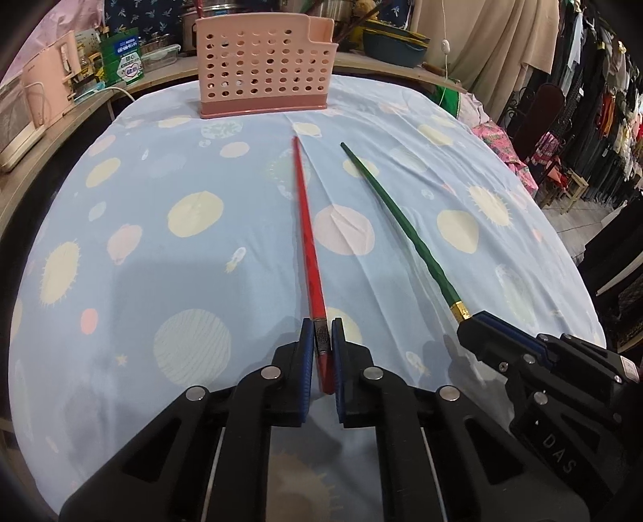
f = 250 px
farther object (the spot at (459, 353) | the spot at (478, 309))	The spot at (478, 309).
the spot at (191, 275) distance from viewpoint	14 cm.
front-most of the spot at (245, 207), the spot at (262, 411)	The spot at (262, 411).
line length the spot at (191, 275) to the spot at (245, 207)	7 cm.
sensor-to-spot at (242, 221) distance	17 cm.
